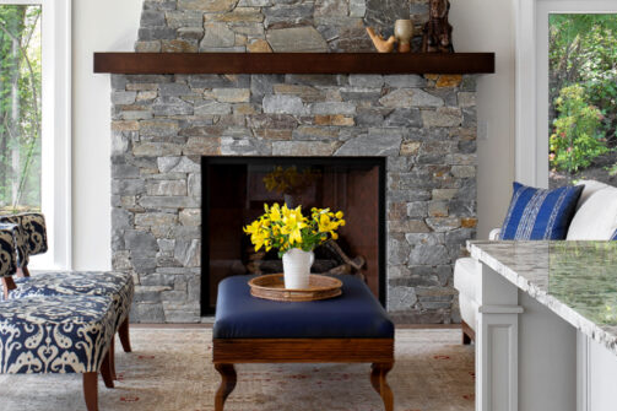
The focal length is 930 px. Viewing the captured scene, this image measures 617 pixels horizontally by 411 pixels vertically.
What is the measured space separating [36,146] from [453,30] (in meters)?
2.78

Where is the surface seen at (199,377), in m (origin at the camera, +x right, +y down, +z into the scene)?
(-0.52, 0.82, 4.51)

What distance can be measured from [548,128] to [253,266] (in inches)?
82.0

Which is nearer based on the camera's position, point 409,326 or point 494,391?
point 494,391

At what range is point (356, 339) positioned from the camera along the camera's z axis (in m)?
3.84

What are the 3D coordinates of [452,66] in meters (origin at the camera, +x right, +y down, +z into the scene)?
(0.87, -0.84, 5.59)

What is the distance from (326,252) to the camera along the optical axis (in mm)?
6033

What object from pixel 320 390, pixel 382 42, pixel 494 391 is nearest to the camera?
pixel 494 391

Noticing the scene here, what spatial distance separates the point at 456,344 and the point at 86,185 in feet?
8.20

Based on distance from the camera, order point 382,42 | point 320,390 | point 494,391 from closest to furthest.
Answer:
point 494,391 → point 320,390 → point 382,42

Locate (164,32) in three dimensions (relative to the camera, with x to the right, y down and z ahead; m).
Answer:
(-0.89, -1.07, 5.73)

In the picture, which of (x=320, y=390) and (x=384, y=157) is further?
(x=384, y=157)

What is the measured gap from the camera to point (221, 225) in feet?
19.6

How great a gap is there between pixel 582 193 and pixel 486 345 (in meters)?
2.29

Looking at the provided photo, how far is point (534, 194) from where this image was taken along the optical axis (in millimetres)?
4891

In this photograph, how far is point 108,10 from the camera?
19.2 ft

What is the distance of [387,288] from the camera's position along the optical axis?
229 inches

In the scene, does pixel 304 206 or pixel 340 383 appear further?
pixel 304 206

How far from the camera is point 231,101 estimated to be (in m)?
5.73

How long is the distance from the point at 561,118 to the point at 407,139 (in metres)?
1.03

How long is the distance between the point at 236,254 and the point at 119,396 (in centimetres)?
190

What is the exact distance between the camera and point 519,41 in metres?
5.81

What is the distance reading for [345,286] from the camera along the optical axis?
4.51m
